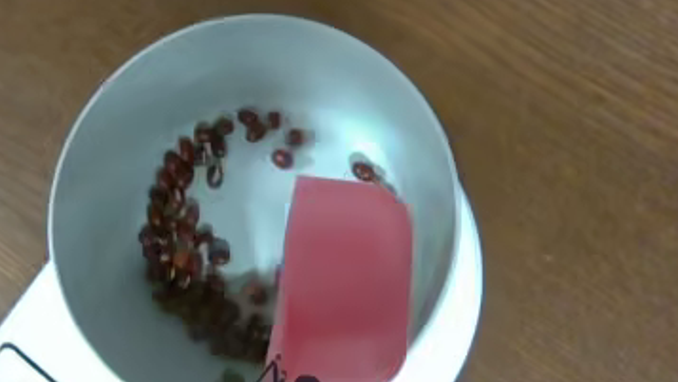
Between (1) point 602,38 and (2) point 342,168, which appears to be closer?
(2) point 342,168

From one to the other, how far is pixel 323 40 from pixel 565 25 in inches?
5.37

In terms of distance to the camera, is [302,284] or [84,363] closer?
[302,284]

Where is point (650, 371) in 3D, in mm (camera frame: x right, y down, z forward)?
(119, 69, 250)

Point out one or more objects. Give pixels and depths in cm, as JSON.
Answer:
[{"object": "red scoop", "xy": [346, 280], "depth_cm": 11.3}, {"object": "beans", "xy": [187, 246], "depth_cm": 21.4}, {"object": "bowl", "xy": [105, 162], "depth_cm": 19.5}]

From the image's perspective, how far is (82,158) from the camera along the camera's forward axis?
185mm

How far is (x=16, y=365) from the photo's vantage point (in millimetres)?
233

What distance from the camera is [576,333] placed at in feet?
0.829

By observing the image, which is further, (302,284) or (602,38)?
(602,38)

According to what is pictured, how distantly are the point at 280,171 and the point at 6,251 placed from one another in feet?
0.453

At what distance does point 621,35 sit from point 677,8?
0.086ft

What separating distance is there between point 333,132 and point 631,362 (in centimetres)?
14.7

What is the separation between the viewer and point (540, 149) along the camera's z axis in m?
0.266

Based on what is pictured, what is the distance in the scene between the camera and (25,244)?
0.263 m

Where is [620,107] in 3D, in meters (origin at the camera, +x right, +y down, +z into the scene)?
(0.116, -0.035, 0.268)

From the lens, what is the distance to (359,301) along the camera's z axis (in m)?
0.112

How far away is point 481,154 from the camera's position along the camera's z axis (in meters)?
0.266

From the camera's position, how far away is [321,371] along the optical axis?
109 mm
